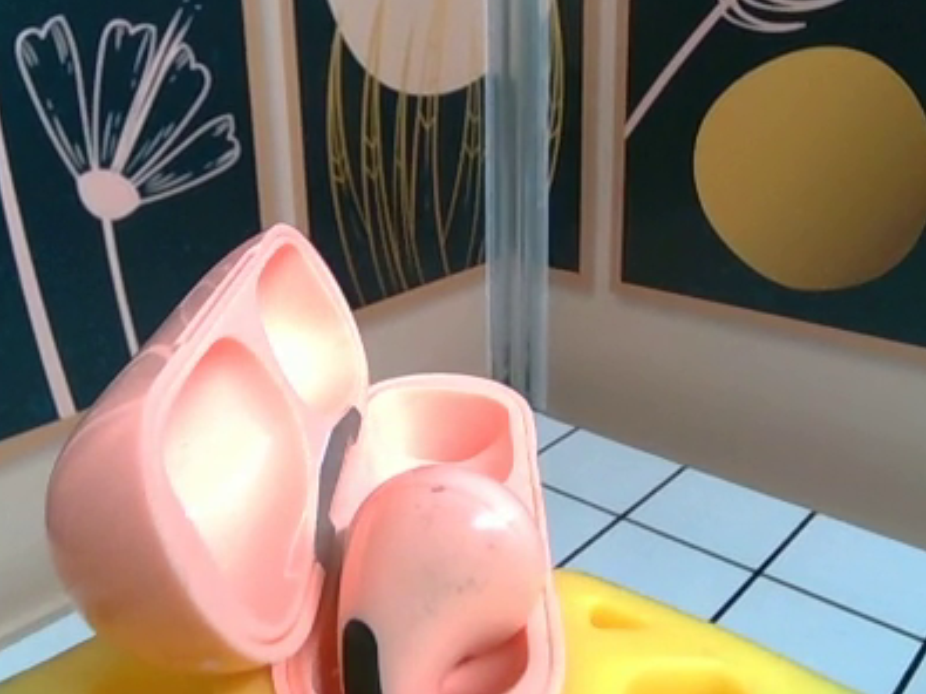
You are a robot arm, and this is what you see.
1. Which horizontal direction does the pink earbud take toward the coral-pink charging case seen at (184, 516) in this image, right or left?
left
2. is the pink earbud more than 3.5 cm across
Answer yes or no.
No
